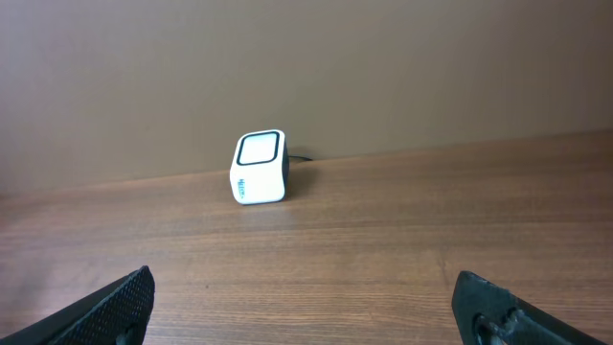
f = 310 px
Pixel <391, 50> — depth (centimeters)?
52.9 centimetres
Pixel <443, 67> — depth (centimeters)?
53.0 centimetres
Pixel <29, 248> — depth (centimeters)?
52.7 centimetres
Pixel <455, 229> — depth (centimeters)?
37.5 centimetres
